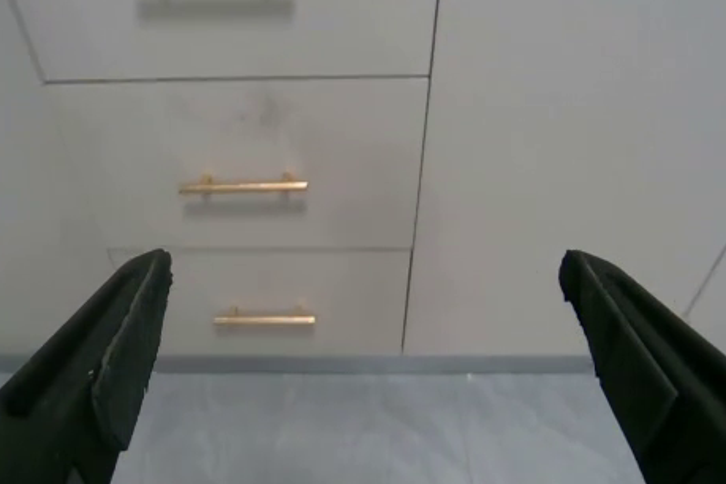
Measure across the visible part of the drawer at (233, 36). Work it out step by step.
Physical size ≈ 39.4 cm
Opposite edges: (30, 36), (431, 36)
Apparent size = 431 - 30 = 401 px
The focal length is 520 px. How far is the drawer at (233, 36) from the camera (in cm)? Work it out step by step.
Distance from the camera = focal length * physical size / apparent size = 520 * 39.4 / 401 = 51.1 cm
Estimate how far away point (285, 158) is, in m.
0.602
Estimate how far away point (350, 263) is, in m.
0.713
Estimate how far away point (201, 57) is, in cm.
52.3
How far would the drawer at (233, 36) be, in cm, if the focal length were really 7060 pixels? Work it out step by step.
Distance from the camera = focal length * physical size / apparent size = 7060 * 39.4 / 401 = 693.7 cm
